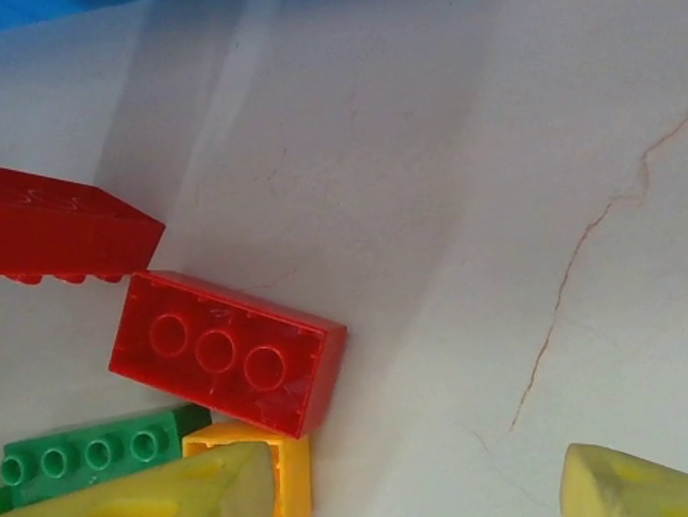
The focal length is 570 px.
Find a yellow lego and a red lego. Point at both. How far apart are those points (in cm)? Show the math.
Yellow lego: pixel (291, 479), depth ≈ 16.5 cm
Red lego: pixel (225, 352), depth ≈ 16.6 cm
Difference in the image plane ≈ 4.2 cm
Depth difference = 16.6 - 16.5 = 0.1 cm
Total distance = √(difference in the image plane² + depth difference²) = √(4.2² + 0.1²) = 4.2 cm
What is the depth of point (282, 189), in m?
0.184
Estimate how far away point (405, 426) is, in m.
0.174
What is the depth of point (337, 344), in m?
0.170
